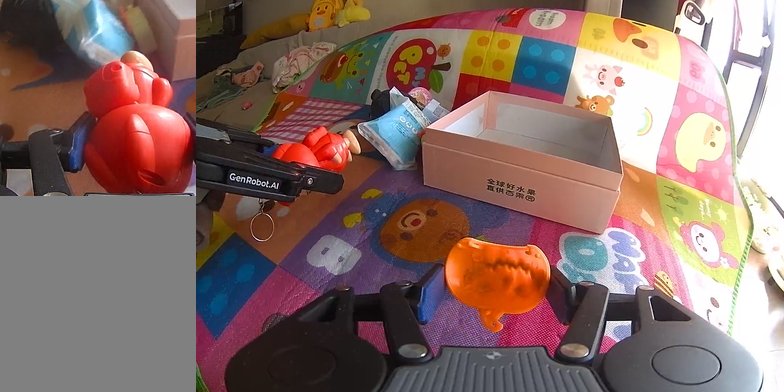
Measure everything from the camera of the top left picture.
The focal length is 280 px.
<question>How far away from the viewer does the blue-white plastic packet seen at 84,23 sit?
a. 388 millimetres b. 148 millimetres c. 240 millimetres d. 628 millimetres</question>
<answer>c</answer>
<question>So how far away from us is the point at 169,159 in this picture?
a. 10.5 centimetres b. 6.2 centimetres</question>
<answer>a</answer>
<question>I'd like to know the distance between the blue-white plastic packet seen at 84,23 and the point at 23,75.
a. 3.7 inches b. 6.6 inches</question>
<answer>a</answer>
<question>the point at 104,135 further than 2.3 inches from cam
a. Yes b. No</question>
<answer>a</answer>
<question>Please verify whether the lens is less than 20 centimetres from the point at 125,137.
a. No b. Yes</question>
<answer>b</answer>
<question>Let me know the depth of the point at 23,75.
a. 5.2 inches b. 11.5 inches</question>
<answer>b</answer>
